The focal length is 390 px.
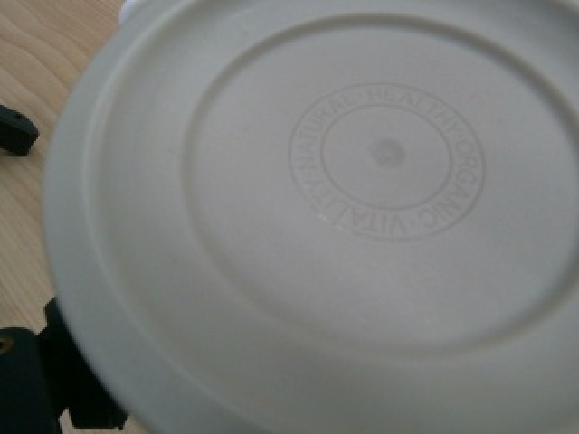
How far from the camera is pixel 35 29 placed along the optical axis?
28.6 cm

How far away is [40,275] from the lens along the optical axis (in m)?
0.187

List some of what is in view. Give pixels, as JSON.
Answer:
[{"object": "round grey-white plate", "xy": [386, 208]}]

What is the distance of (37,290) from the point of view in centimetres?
18.3

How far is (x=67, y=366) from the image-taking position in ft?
0.222

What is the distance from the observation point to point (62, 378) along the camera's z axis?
0.067 m

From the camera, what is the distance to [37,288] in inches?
7.25

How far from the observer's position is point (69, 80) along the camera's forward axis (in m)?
0.258

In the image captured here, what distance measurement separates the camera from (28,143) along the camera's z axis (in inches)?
8.51
